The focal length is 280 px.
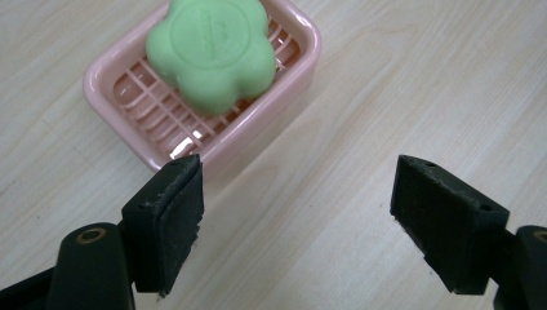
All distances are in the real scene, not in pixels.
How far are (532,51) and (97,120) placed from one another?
307mm

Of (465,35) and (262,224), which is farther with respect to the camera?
(465,35)

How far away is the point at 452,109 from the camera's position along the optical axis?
193 mm

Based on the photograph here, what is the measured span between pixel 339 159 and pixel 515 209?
0.122m

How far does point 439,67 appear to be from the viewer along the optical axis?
198 millimetres

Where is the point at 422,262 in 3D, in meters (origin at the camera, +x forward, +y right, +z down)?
(0.175, 0.093, 0.067)

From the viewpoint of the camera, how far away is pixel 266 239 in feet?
0.560

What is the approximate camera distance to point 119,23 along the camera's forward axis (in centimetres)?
18.7

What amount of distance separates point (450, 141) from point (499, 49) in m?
0.083

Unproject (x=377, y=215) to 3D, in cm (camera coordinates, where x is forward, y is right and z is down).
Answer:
(17.7, 6.6, 3.8)

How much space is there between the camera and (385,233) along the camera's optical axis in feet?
0.578

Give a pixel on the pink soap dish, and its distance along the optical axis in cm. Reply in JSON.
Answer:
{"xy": [293, 67], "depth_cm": 15.7}

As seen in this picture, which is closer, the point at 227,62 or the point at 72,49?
the point at 227,62

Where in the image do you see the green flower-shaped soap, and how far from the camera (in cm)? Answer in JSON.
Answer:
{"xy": [210, 53], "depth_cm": 13.3}

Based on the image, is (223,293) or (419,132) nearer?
(223,293)

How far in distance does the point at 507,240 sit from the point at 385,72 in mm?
153

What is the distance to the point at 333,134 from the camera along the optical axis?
184 millimetres

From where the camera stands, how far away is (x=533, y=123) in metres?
0.195

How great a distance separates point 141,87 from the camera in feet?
0.540
